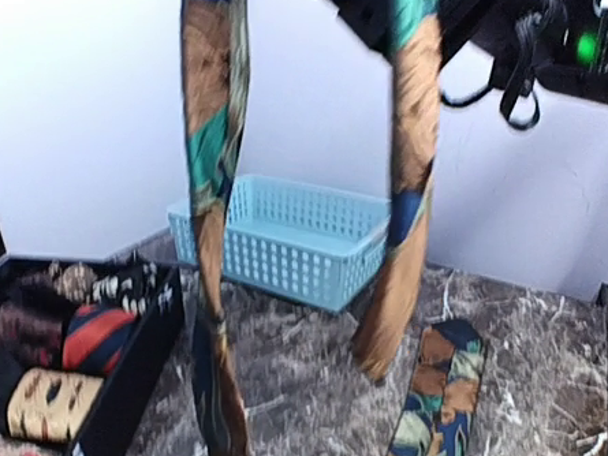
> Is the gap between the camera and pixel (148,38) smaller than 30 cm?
No
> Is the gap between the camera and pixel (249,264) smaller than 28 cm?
No
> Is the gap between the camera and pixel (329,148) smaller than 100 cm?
Yes
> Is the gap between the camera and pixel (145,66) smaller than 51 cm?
No
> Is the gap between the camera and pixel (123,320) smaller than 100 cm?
Yes
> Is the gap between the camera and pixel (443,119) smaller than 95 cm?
Yes
